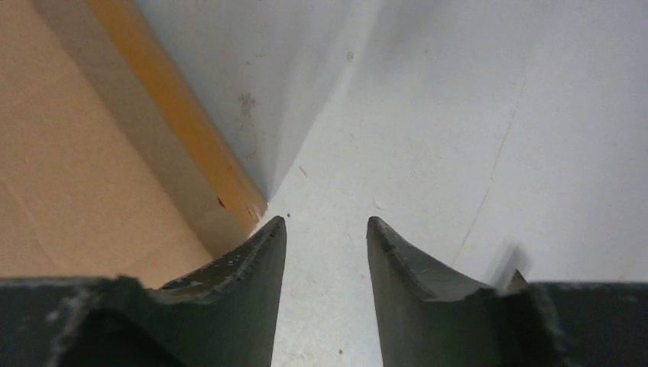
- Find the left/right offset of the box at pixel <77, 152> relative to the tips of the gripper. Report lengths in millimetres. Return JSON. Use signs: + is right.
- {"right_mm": -88}
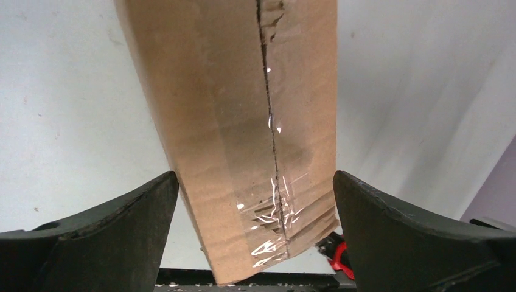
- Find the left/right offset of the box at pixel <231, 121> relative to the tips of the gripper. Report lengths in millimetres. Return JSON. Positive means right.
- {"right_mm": -12}
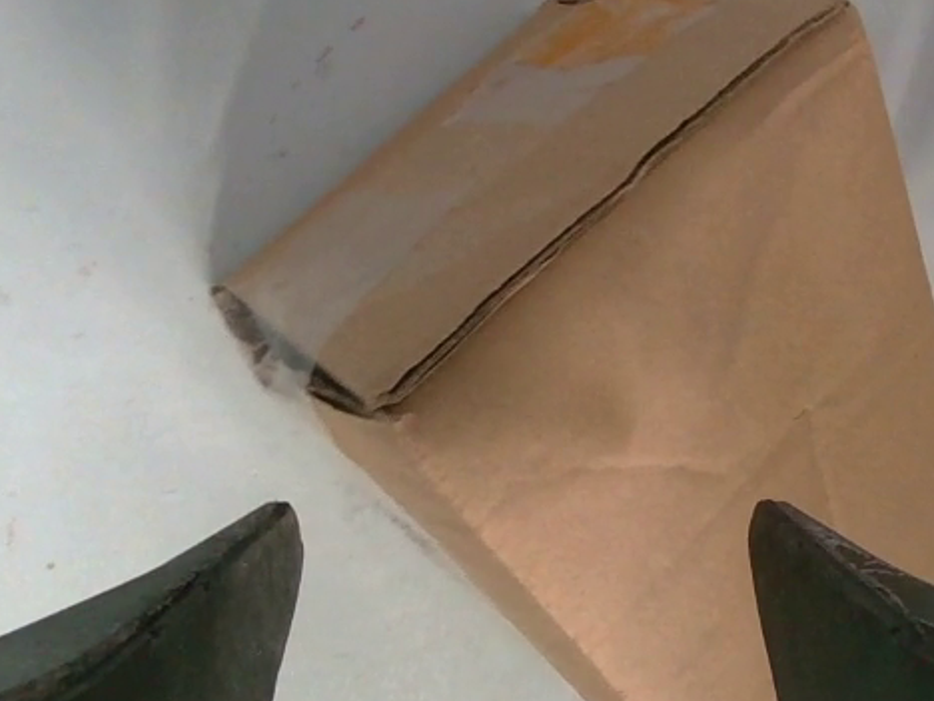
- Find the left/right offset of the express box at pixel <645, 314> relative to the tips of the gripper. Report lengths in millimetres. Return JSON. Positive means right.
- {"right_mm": 21}
